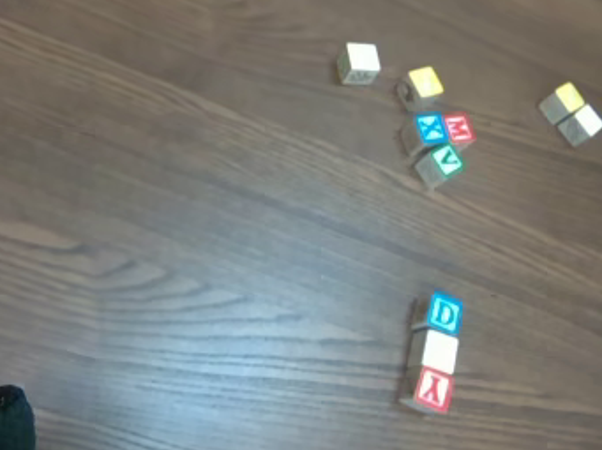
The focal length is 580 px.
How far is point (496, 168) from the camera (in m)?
0.602
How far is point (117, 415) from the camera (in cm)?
40.9
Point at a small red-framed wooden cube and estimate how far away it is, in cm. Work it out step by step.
Position in the image: (429, 385)
Edges: (404, 384), (450, 396)
Size in pixels = sqrt((450 - 404)^2 + (396 - 384)^2) = 48 px
Real size ≈ 3.8 cm
Depth = focal length * real size / size in pixels = 580 * 3.8 / 48 = 45.9 cm
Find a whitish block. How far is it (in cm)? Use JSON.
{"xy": [359, 60], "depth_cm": 54.9}
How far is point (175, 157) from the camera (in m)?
0.486
